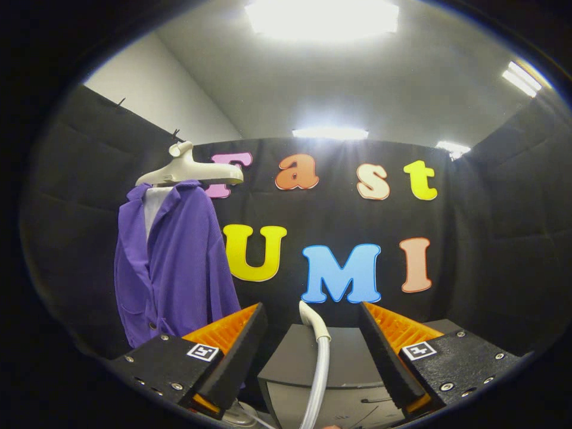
Depth to the grey counter at 295,363, please. I need it in metres. Just the number. -> 0.293
how far away is the purple jacket at 174,267 from the camera in this shot
I need it in metres. Just the number. -> 0.332
Find the real distance, not the image one, between the spot at pixel 292,300 and the grey counter at 295,363. I need it in metres. Just the number. -> 0.486
Given the spot at pixel 167,224 and the spot at pixel 290,226, return the one closer to the camera. -> spot at pixel 167,224
What distance separates the spot at pixel 289,264 from the camera, in metres? Just the number. -> 0.831
how far is it the purple jacket at 174,267 to the spot at pixel 416,183
I need it in metres. Just the number. -> 1.036
Next: the spot at pixel 458,130 or the spot at pixel 468,255, which is closer to the camera? -> spot at pixel 468,255
Is the spot at pixel 292,300 less than 2 m from the camera? -> Yes
